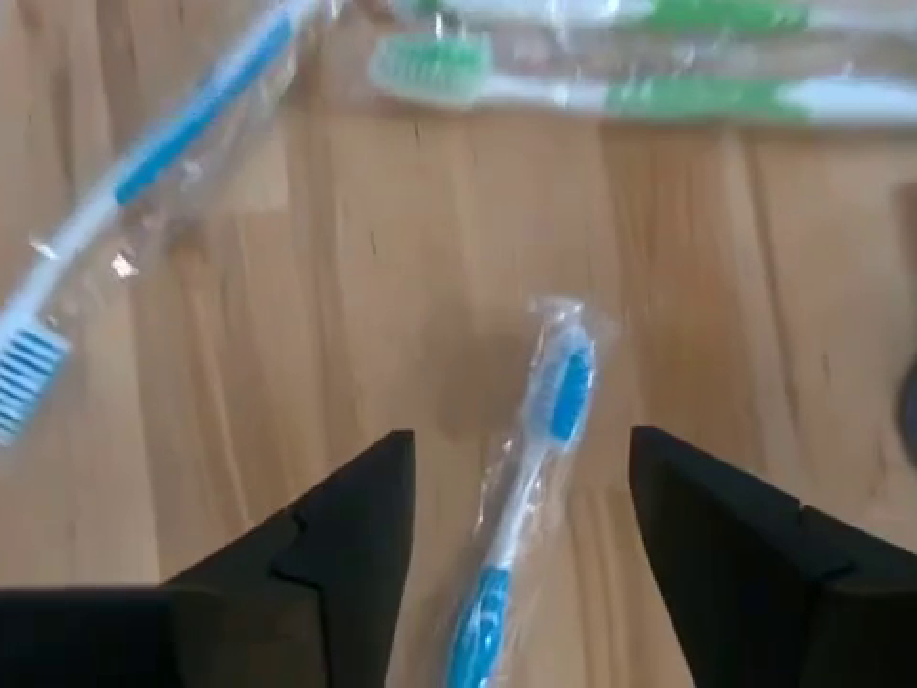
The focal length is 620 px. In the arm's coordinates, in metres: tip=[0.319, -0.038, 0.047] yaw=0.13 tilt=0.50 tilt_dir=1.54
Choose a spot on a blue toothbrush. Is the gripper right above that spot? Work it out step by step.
Blue toothbrush: at (535, 465)
Where the gripper would land: (496, 439)
Error right in the image ≈ 0.010 m
Error up in the image ≈ -0.006 m
Image right, in the arm's axes = (cos(yaw), sin(yaw)) = (cos(0.13), sin(0.13)) = (0.992, 0.130)
Image up, in the arm's axes = (-sin(yaw), cos(yaw)) = (-0.130, 0.992)
Move = error right × image right + error up × image up = 0.010 × (0.992, 0.130) + (-0.006) × (-0.130, 0.992) = (0.011, -0.005) m
New position = tip + move = (0.319, -0.038) + (0.011, -0.005) = (0.330, -0.043) m
Length of the move = √(0.011² + (-0.005)²) = 0.012 m
Lined up (within 0.02 m)? 0.012 < 0.02, so yes
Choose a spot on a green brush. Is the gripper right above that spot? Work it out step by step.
Green brush: at (673, 92)
Where the gripper would land: (496, 439)
Error right in the image ≈ 0.049 m
Error up in the image ≈ 0.097 m
Image right, in the arm's axes = (cos(yaw), sin(yaw)) = (cos(0.13), sin(0.13)) = (0.992, 0.130)
Image up, in the arm's axes = (-sin(yaw), cos(yaw)) = (-0.130, 0.992)
Move = error right × image right + error up × image up = 0.049 × (0.992, 0.130) + 0.097 × (-0.130, 0.992) = (0.036, 0.103) m
New position = tip + move = (0.319, -0.038) + (0.036, 0.103) = (0.355, 0.065) m
Length of the move = √(0.036² + 0.103²) = 0.109 m
Lined up (within 0.02 m)? 0.109 ≥ 0.02, so no
